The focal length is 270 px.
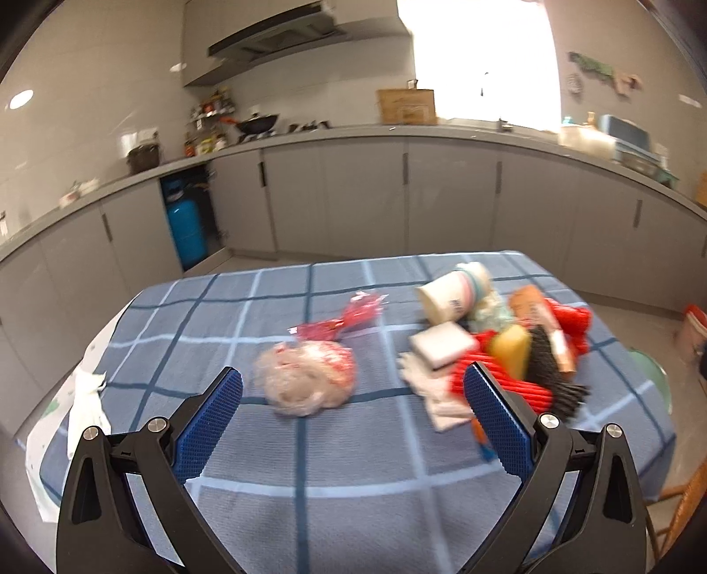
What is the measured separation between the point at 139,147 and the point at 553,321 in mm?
2062

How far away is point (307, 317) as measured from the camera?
405 mm

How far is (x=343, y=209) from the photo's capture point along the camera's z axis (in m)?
1.393

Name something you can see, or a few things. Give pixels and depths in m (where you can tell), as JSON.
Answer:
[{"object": "blue checked cloth", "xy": [309, 464], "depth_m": 0.210}, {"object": "white paper cup", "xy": [451, 291], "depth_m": 0.320}, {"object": "black brush", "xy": [553, 375], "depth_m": 0.217}, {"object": "white block", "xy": [440, 344], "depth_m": 0.278}, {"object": "white tissue", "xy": [86, 397]}, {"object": "yellow sponge", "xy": [513, 349], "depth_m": 0.234}]

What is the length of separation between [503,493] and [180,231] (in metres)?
1.939

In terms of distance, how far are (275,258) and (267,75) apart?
59.04 inches

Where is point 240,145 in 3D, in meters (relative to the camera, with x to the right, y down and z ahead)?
(-0.656, -0.869, 1.380)

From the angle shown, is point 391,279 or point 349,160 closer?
point 391,279

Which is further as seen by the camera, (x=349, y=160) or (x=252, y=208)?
(x=252, y=208)

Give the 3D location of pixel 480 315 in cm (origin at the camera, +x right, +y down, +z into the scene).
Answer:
(16.8, 3.4, 32.2)

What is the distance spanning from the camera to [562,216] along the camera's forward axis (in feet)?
3.156

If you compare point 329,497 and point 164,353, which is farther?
point 164,353

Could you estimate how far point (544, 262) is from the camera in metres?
1.115

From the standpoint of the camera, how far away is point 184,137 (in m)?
1.697

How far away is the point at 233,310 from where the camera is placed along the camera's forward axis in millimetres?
427

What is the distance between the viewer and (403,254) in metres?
1.406

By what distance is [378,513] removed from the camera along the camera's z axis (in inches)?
6.52

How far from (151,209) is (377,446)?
1613 mm
